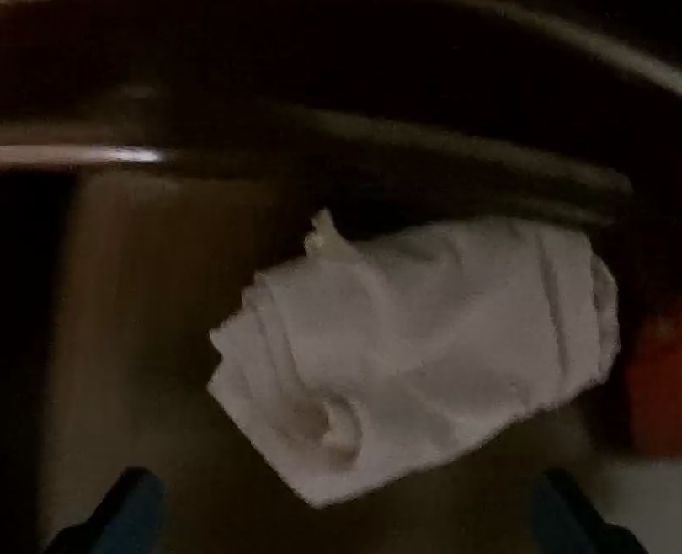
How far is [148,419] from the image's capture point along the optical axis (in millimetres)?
157

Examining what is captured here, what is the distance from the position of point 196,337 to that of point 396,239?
0.076 m

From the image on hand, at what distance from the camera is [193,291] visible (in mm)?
172

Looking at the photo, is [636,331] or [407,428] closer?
[407,428]

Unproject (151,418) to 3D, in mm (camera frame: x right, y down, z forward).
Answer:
(-63, 45, 157)

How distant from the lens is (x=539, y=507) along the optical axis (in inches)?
3.87

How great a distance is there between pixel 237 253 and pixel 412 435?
8.6 cm

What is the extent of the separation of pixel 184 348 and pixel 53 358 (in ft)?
0.155

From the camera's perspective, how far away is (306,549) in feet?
0.497

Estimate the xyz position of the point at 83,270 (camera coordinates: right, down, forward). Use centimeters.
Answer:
(-9.1, -0.4, 16.7)

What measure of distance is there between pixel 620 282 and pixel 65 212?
223 millimetres

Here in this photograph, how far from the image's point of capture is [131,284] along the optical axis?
0.170 metres

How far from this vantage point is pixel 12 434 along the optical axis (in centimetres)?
13.2

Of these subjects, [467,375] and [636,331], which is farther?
[636,331]

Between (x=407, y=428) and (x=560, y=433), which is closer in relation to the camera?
(x=407, y=428)

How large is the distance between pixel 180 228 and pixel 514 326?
12.2 centimetres

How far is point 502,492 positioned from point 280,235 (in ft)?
0.404

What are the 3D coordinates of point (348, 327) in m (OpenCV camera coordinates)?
(0.002, 0.015, 0.153)

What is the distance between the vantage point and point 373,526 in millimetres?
157

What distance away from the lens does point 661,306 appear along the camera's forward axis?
199mm

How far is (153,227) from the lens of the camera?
17.7 cm
